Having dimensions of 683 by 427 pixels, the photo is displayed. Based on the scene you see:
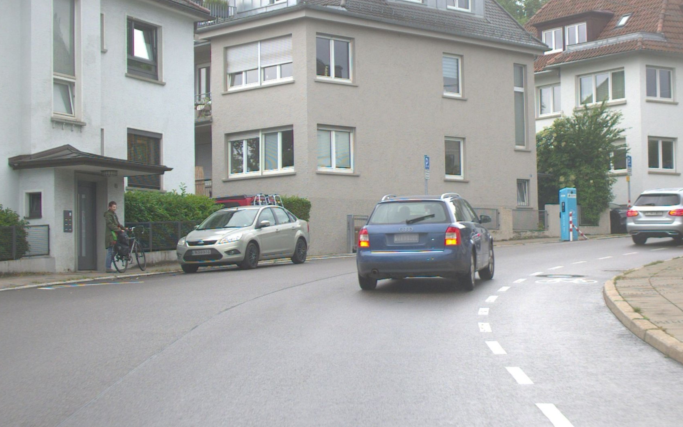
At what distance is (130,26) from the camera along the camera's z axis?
36.8m

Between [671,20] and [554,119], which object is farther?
[554,119]

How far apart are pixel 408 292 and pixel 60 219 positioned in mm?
14252

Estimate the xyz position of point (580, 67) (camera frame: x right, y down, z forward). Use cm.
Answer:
(1060, -644, 6142)

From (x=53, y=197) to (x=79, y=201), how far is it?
3147 mm

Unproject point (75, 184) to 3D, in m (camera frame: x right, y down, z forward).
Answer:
(-6.23, -0.69, 32.61)

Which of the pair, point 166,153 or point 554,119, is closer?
point 166,153

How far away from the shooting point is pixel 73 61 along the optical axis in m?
34.8

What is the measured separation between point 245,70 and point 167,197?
1281cm

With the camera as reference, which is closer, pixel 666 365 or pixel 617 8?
pixel 666 365

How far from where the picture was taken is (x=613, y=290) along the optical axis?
2031 cm

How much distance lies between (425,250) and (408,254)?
260mm

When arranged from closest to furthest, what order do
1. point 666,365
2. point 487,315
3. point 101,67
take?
1. point 666,365
2. point 487,315
3. point 101,67

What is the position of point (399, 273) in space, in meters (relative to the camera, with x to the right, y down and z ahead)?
(0.82, 0.84, 19.74)

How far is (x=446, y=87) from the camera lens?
163 feet

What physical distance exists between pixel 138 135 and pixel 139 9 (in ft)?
11.1

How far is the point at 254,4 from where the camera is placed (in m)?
51.1

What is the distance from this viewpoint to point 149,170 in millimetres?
34363

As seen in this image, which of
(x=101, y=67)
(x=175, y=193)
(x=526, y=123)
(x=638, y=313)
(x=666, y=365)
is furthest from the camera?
(x=526, y=123)

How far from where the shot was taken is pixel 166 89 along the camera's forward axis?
38.4m

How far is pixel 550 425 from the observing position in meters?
8.95

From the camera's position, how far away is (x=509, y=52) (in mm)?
52180

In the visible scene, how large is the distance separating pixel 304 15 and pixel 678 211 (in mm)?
15754
